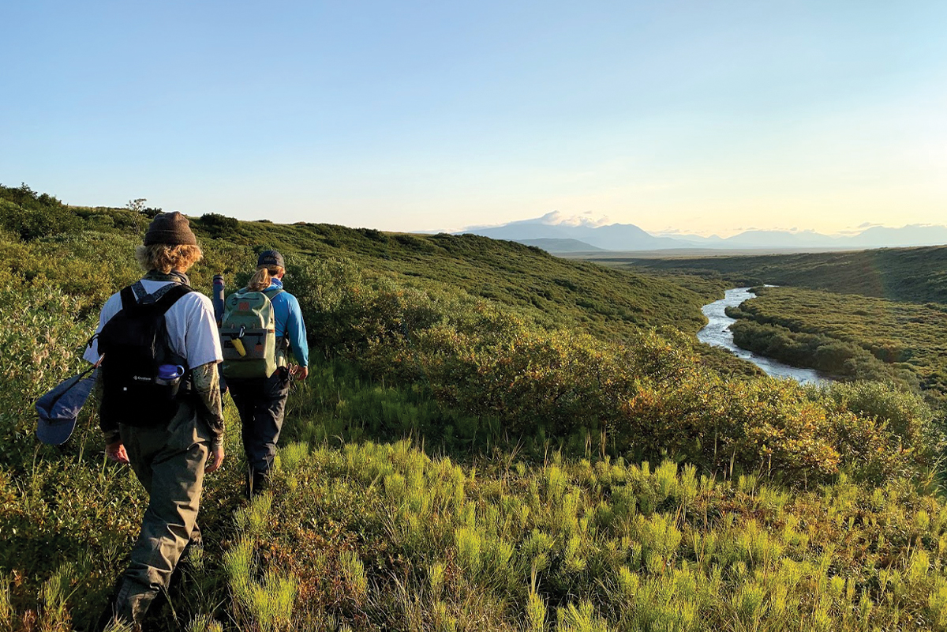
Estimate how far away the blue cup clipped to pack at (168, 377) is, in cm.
286.5
